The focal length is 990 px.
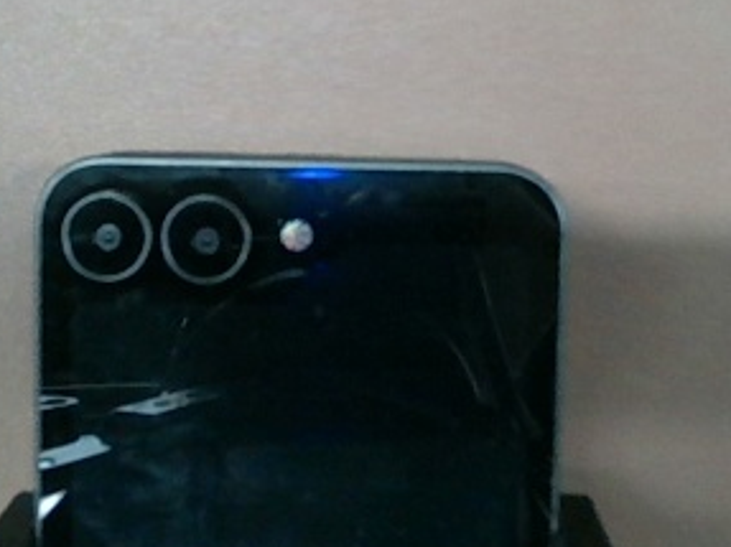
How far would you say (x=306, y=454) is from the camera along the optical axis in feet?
0.457

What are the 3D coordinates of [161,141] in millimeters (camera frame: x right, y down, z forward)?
(-34, -22, 163)

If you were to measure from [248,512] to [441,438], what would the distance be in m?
0.029

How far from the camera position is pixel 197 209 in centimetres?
13.4

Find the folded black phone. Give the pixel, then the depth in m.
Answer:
(296,454), 0.139 m

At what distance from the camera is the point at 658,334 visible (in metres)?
0.170

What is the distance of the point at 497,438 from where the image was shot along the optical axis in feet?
0.463

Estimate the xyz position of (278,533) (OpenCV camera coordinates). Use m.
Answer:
(-0.012, 0.035, 0.140)

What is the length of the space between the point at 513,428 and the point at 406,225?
3.3 centimetres

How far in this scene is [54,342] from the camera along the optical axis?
13.6 centimetres

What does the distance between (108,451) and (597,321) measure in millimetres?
83

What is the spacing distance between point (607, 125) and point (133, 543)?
9.8 centimetres

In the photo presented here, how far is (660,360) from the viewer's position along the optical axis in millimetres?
171

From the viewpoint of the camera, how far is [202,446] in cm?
13.8

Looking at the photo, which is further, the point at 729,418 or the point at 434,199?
the point at 729,418

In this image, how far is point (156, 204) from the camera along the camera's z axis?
0.441ft

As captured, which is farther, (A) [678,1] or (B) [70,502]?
(A) [678,1]
